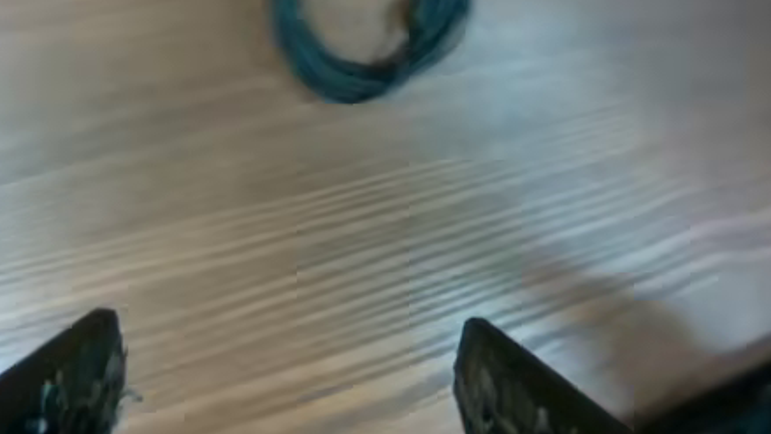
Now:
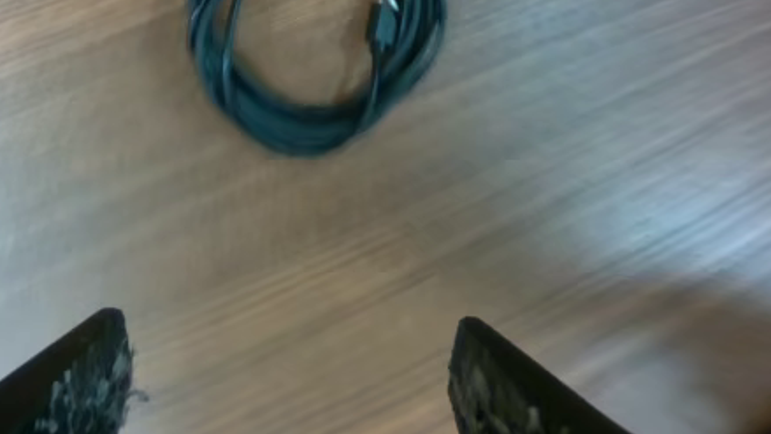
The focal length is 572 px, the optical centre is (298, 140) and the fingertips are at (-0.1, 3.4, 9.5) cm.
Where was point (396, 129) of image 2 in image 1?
[411, 97]
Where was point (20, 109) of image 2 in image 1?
[112, 14]
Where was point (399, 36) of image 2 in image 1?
[433, 20]
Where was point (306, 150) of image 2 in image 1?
[339, 99]
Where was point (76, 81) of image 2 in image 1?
out of view
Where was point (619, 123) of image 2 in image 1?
[584, 130]
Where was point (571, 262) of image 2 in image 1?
[529, 240]
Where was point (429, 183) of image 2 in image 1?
[433, 146]
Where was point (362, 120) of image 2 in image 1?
[392, 83]
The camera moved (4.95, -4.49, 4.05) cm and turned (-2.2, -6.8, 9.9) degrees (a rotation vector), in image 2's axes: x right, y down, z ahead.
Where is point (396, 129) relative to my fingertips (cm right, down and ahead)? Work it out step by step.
Same point in image 1: (411, 97)
Lens distortion: small
With the camera's turn undone = (411, 97) rotated by (2.2, 6.8, -9.9) degrees = (472, 48)
Disparity in y = 48 - 129 = -81 px
Pixels from centre = 48 - 140 = -92 px
Depth = (focal length * move down - pixels from centre * move ahead) / disparity = (572 * (-4.49) - (-92) * 4.05) / (-81) = (-2568.28 - (-372.6)) / (-81) = -2195.68 / (-81) = 27.1 cm
Right of the camera = (x - centre x) * depth / focal length = (396 - 298) * 27.1 / 572 = 4.6 cm
Down from the camera = (y - centre y) * depth / focal length = (129 - 140) * 27.1 / 572 = -0.5 cm
From the fingertips = (right, down, depth) - fingertips = (4.6, -0.5, 27.1) - (-0.1, 3.4, 9.5) = (4.7, -3.9, 17.6) cm
If I closed now, would that point be between the fingertips? no
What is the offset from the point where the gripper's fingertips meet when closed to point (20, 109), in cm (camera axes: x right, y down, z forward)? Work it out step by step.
Same point in image 1: (112, 14)
Lens distortion: small
With the camera's turn undone = (112, 14) rotated by (2.2, 6.8, -9.9) degrees = (163, 23)
Disparity in x = 163 - 20 = 143 px
Pixels from centre = 163 - 298 = -135 px
Depth = (focal length * move right - pixels from centre * move ahead) / disparity = (572 * 4.95 - (-135) * 4.05) / 143 = (2831.4 - (-546.75)) / 143 = 3378.15 / 143 = 23.6 cm
Right of the camera = (x - centre x) * depth / focal length = (20 - 298) * 23.6 / 572 = -11.5 cm
Down from the camera = (y - centre y) * depth / focal length = (109 - 140) * 23.6 / 572 = -1.3 cm
From the fingertips = (right, down, depth) - fingertips = (-11.5, -1.3, 23.6) - (-0.1, 3.4, 9.5) = (-11.4, -4.7, 14.1) cm
If I closed now, would that point be between the fingertips? no
